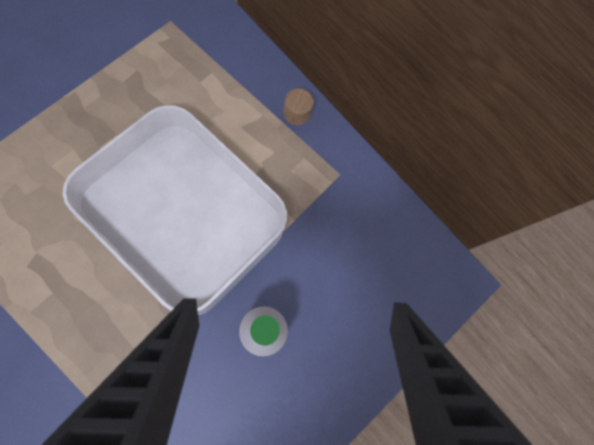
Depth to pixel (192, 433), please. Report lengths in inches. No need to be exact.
Roughly 20 inches from the viewpoint.
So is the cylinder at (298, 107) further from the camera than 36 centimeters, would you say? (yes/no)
Yes
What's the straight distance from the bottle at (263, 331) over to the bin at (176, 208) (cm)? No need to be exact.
Roughly 24 centimeters in a straight line.
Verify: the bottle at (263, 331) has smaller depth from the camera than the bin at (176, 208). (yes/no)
Yes
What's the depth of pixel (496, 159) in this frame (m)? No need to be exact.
0.76 meters or so.
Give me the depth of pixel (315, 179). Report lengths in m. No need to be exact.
Roughly 0.60 meters.
